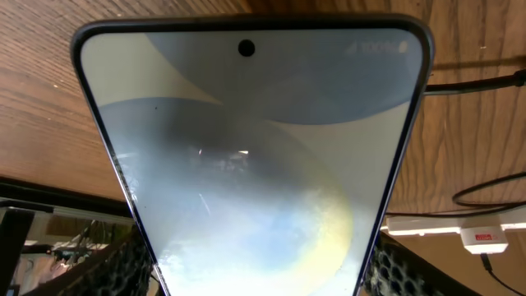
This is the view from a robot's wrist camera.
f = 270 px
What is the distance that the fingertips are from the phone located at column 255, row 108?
Looks like 5.7 cm.
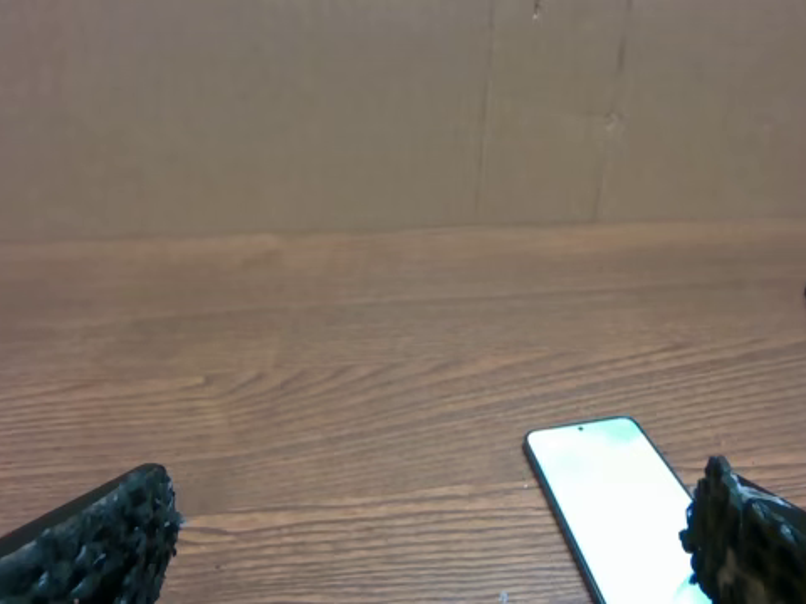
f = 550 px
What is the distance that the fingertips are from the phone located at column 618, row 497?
Looks like 23.2 cm.
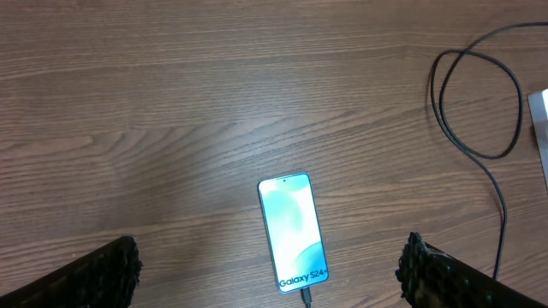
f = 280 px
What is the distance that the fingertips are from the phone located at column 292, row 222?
Looks like 30.4 cm.
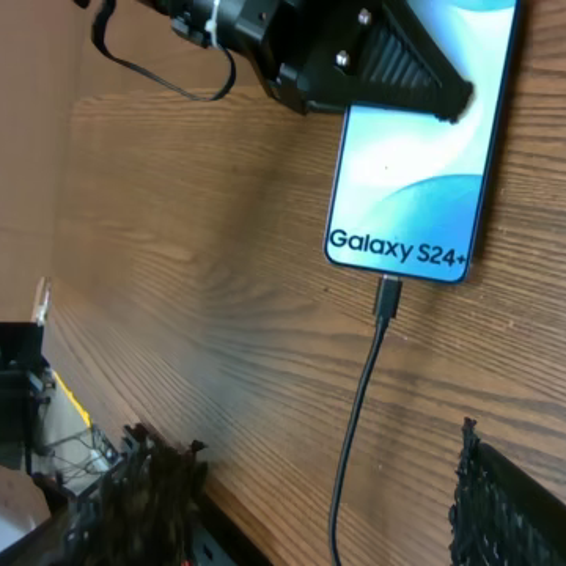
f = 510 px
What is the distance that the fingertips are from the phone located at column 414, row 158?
Looks like 19.6 cm.
